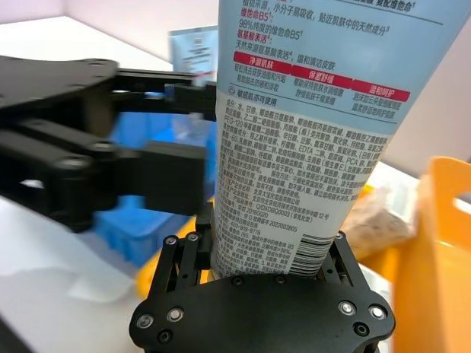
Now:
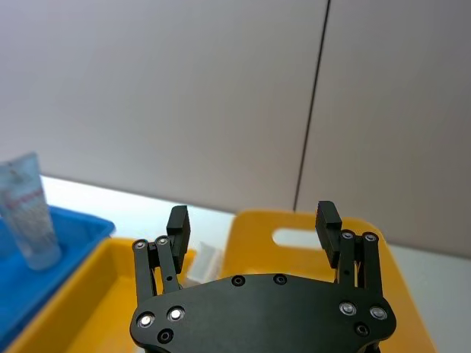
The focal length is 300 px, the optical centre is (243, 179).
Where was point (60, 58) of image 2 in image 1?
out of view
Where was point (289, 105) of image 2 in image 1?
out of view
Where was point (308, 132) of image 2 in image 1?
out of view
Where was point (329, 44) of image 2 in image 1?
out of view
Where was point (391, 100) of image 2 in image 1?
out of view
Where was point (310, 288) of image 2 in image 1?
on the gripper
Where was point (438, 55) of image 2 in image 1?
out of view
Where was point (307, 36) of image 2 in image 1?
out of view
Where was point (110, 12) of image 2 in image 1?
out of view
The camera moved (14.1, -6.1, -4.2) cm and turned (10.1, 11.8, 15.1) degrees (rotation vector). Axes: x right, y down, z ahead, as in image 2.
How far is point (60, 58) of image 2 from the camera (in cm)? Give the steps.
Same point in image 1: out of view, so can't triangulate
Depth: about 49.4 cm
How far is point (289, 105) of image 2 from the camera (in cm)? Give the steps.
Same point in image 1: out of view, so can't triangulate
Depth: about 42.8 cm
